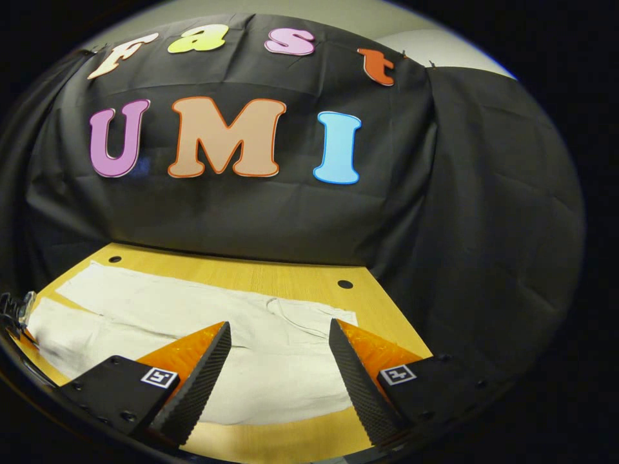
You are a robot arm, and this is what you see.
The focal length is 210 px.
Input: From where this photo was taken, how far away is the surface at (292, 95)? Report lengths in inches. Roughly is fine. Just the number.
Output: 19
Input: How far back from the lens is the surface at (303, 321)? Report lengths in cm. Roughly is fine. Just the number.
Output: 45
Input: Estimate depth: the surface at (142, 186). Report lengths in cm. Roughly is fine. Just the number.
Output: 45
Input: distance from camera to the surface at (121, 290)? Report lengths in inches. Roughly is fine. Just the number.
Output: 14
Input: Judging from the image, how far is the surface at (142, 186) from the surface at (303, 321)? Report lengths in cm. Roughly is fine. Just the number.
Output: 62
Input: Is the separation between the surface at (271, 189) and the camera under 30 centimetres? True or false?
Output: false
